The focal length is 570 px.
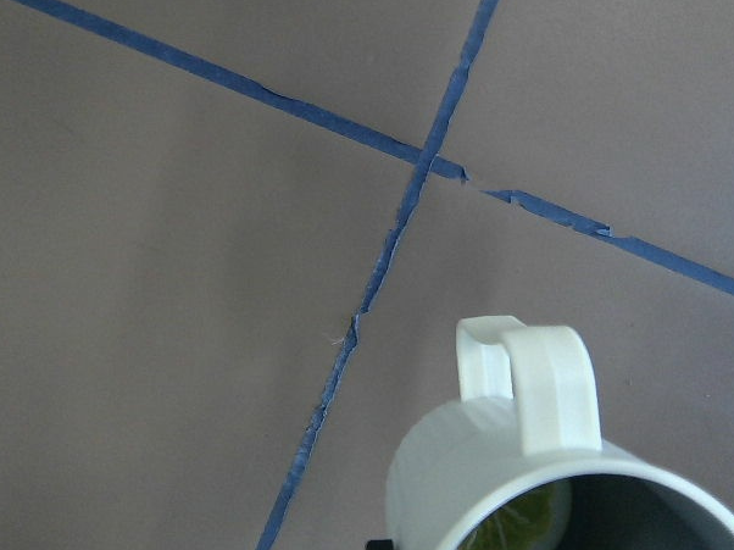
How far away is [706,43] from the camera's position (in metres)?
0.339

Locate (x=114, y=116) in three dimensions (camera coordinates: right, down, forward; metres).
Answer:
(-0.152, -0.095, 0.338)

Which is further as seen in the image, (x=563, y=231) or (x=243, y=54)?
(x=563, y=231)

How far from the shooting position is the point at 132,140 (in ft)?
1.117

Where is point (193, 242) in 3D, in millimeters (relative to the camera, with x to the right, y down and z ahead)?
(-108, -20, 352)

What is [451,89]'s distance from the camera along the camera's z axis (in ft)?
1.116

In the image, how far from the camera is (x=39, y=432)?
0.370 metres

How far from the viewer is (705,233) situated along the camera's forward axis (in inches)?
14.11

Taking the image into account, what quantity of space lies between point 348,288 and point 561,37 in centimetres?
19.8

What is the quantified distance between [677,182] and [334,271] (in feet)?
0.721

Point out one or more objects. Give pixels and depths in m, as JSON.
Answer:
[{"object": "cup", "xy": [495, 462], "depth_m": 0.151}, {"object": "lemon", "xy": [513, 538], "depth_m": 0.208}, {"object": "tabletop", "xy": [155, 281], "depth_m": 0.355}]

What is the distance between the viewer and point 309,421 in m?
0.374

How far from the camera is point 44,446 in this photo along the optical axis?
0.372m

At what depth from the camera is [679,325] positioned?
1.209 ft

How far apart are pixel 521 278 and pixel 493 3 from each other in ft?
0.545

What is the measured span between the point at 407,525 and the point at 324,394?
215 mm

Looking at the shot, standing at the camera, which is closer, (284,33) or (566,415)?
(566,415)
